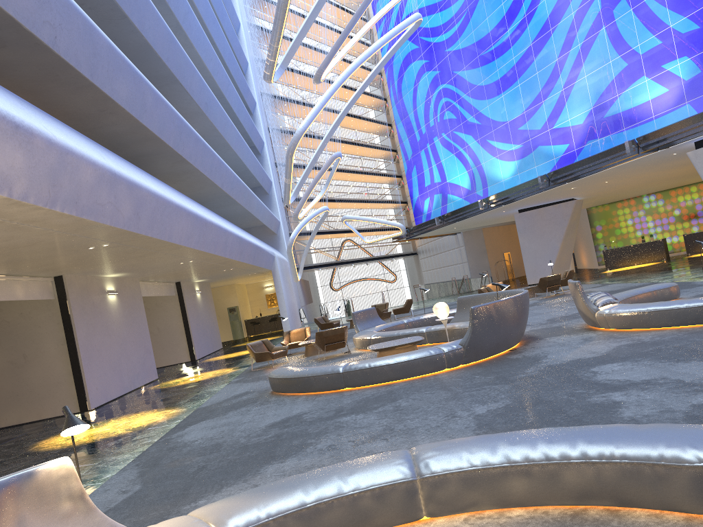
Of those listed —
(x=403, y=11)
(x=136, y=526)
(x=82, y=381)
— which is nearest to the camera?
(x=136, y=526)

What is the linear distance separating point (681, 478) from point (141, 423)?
9.90 m

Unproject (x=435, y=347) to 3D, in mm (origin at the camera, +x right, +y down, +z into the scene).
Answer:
(1458, 1097, 10546)

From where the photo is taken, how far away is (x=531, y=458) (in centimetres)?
400

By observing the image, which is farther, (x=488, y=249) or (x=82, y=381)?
(x=488, y=249)

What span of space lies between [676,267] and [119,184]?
22.2 m

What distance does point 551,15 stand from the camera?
2503cm

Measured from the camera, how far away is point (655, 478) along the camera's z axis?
3.56m

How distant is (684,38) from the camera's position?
19521 millimetres

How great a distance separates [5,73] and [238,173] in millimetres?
22808

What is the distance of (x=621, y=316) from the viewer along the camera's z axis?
10.7m

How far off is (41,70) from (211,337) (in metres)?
19.2

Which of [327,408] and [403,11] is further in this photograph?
[403,11]

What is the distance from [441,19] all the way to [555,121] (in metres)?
10.9

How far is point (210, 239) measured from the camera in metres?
16.7

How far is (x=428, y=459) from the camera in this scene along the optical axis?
14.0ft

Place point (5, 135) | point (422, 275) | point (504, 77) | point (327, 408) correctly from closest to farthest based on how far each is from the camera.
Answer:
1. point (5, 135)
2. point (327, 408)
3. point (504, 77)
4. point (422, 275)

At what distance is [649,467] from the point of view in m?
3.58

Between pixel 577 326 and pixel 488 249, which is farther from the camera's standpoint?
pixel 488 249

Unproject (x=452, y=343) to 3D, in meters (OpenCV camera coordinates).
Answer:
(1.75, 1.02, 10.53)

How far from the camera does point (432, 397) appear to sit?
8.38 metres

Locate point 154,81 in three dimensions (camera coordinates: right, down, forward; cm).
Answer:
(-611, -628, 1883)

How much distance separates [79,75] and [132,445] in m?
7.15
